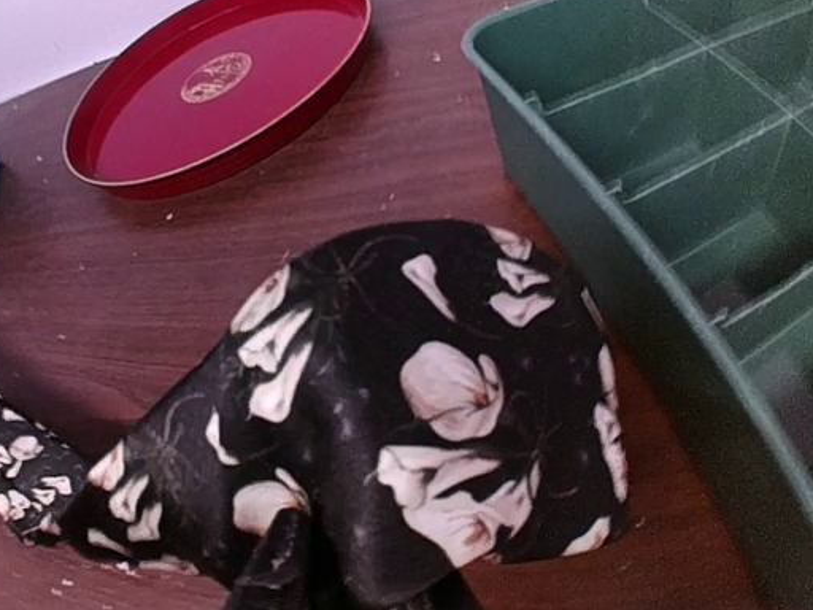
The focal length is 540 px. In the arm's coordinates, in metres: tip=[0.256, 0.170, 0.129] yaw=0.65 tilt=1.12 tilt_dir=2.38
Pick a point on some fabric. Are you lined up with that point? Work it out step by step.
Fabric: pixel (399, 418)
Where the gripper would land if lowered vertically: (349, 531)
Gap right in the picture: about 0.017 m
Gap up in the picture: about 0.011 m
Picture right, in the arm's axes = (cos(yaw), sin(yaw)) = (cos(0.65), sin(0.65)) = (0.796, 0.605)
Picture up, in the arm's axes = (-sin(yaw), cos(yaw)) = (-0.605, 0.796)
Move = gap right * picture right + gap up * picture up = 0.017 * (0.796, 0.605) + 0.011 * (-0.605, 0.796) = (0.007, 0.019) m
Target = tip + move = (0.256, 0.170) + (0.007, 0.019) = (0.263, 0.189) m
Distance to move = sqrt(0.007^2 + 0.019^2) = 0.02025 m
Lined up (within 0.02 m)? 0.02025 >= 0.02, so no
